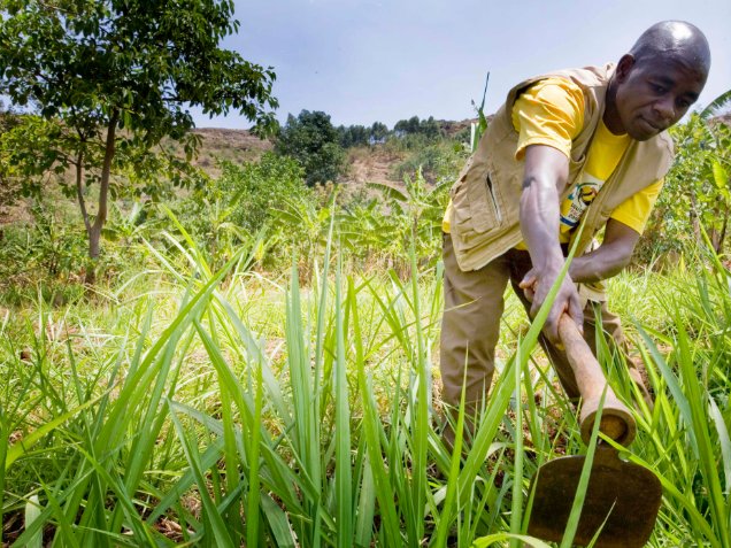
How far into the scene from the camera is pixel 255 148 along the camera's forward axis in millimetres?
62072

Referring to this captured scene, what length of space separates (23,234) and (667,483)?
12177 mm

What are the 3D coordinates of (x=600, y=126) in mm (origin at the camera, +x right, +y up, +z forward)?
(757, 473, 1584)

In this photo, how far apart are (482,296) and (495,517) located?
84 centimetres

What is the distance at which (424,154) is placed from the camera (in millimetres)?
52778

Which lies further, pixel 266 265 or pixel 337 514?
pixel 266 265

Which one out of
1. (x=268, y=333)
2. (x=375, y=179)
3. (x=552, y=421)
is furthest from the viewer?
(x=375, y=179)

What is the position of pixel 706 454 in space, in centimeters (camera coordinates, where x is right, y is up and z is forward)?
(55, -29, 79)

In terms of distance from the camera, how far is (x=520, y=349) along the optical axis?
67 cm

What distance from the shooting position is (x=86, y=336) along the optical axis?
174 cm

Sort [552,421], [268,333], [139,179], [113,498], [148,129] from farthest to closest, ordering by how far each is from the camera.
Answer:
[139,179] → [148,129] → [268,333] → [552,421] → [113,498]

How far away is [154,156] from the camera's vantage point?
6.70 m

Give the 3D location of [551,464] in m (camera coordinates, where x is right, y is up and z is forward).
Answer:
(0.29, -0.30, 0.78)

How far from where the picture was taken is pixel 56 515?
622mm

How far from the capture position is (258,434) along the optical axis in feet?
2.19

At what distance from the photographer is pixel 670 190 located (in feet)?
26.1

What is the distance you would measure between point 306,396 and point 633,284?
3935 millimetres

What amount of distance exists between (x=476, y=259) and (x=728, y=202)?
262 inches

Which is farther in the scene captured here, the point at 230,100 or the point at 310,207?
the point at 310,207

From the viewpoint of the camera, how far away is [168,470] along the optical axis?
127cm

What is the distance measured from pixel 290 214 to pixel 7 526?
624 cm

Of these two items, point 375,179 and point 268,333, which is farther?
point 375,179

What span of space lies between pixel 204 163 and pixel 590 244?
5646 cm
